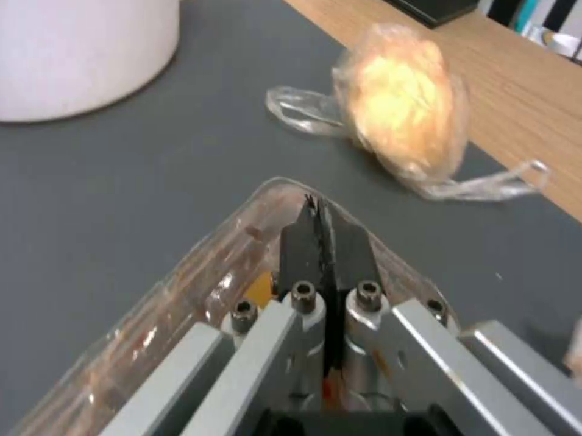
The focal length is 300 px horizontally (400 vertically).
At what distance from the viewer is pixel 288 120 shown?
237 millimetres

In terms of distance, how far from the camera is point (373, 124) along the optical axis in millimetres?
192

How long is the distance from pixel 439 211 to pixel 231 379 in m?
0.183

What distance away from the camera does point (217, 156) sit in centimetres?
21.1

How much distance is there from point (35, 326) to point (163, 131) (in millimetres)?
120

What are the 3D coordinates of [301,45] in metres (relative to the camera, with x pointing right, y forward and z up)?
(0.011, 0.308, 0.134)

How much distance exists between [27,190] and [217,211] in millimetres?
116

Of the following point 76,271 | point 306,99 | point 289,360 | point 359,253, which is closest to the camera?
point 289,360

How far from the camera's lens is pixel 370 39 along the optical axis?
197 millimetres

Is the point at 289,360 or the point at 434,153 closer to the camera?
the point at 289,360

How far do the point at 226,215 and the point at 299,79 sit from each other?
0.139 meters

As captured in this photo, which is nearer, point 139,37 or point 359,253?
point 359,253

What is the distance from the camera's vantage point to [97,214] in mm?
176

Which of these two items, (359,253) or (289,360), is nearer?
(289,360)

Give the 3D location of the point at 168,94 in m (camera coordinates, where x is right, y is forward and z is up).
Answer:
(-0.100, 0.242, 0.076)

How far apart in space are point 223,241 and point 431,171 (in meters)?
0.136

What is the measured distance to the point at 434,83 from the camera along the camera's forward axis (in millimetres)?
183

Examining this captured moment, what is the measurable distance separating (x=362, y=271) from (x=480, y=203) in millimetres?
157

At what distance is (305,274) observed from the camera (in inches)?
4.07

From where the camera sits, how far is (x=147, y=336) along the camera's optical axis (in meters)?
0.143

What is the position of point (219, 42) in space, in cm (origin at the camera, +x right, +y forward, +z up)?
(-7.1, 29.4, 13.0)

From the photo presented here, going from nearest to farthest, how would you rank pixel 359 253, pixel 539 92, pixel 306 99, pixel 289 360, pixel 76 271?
pixel 289 360
pixel 359 253
pixel 76 271
pixel 306 99
pixel 539 92

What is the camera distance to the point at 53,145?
0.201 metres
